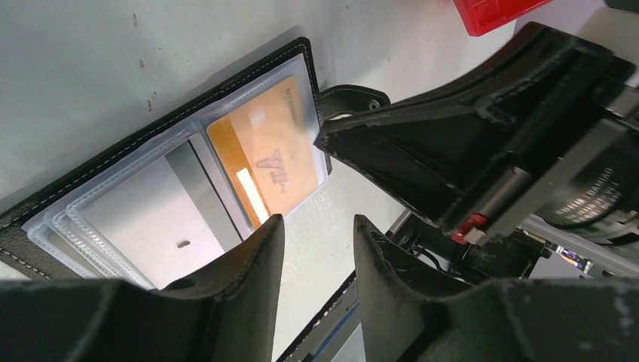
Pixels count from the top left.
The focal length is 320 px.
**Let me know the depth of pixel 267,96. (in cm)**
The camera is 16.1 centimeters from pixel 267,96.

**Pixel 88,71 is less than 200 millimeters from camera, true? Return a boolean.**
true

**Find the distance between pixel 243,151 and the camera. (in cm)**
Estimated at 16.4 centimeters.

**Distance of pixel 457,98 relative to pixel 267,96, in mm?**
Roughly 91 millimeters.

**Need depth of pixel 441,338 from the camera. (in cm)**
Roughly 4.8 centimeters.

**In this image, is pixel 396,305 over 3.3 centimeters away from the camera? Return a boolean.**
true

